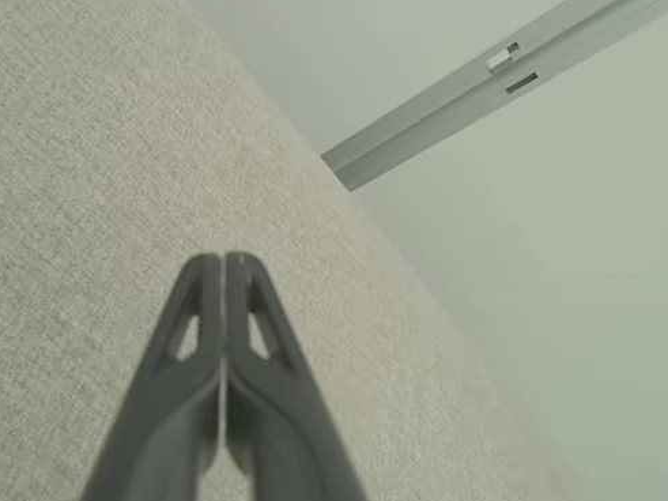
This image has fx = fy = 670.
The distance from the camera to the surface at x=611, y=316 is 38.1 inches.
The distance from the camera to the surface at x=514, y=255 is 36.0 inches.
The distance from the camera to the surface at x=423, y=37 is 29.0 inches.
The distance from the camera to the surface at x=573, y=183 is 33.4 inches.
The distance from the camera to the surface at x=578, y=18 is 28.5 inches.
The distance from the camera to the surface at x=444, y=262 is 36.4 inches.
